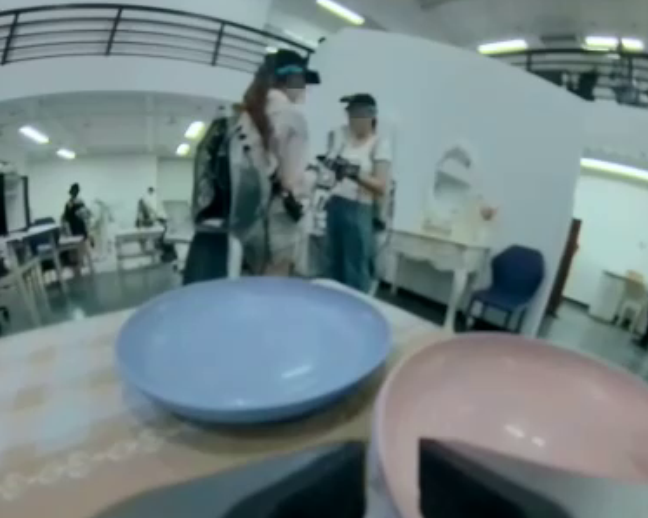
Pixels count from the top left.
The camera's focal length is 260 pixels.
Point (235, 237) lies at roughly 94.0 cm from the camera.
The range from the camera to point (600, 205) is 274.7 cm.
The distance from the camera to point (478, 155) is 203.8 cm.
Point (261, 124) is at a depth of 94.4 cm.
Of point (391, 106) and point (551, 419), the shallower in depth is point (551, 419).
By my estimate, point (595, 466) is 7.7 cm from the camera.
